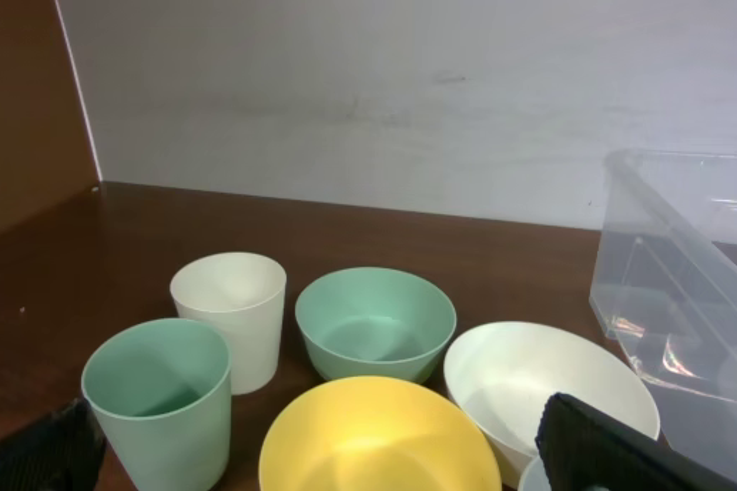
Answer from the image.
Input: In this shot, which object is closer to the gripper's fingertips, the teal bowl at pixel (375, 314) or the yellow bowl at pixel (375, 448)?
Output: the yellow bowl
Input: Which horizontal direction in the frame should the gripper slide to get away from the white bowl at pixel (515, 361)?
Output: left
Input: Judging by the image, which way, down or up, should the yellow bowl at pixel (375, 448) go to reach the white bowl at pixel (515, 361)?
Output: up
